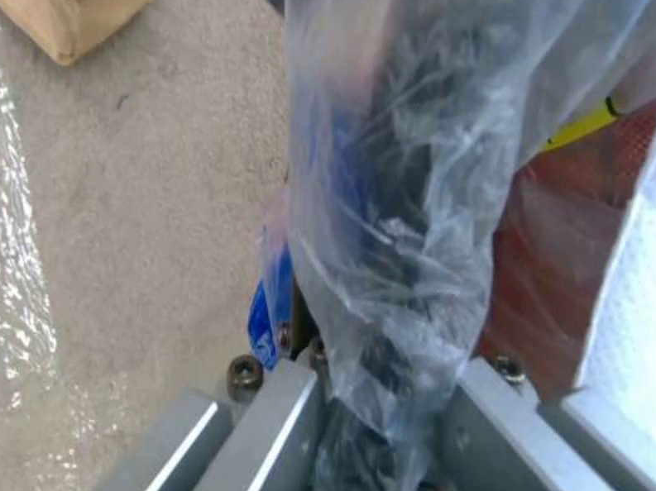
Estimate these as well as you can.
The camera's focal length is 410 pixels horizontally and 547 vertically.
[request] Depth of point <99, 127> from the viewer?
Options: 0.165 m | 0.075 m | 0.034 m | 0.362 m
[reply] 0.362 m
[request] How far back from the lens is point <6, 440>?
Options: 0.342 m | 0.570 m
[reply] 0.342 m
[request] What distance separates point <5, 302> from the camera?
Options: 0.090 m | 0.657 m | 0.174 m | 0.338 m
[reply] 0.338 m
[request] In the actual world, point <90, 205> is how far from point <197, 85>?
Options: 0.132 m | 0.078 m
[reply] 0.132 m
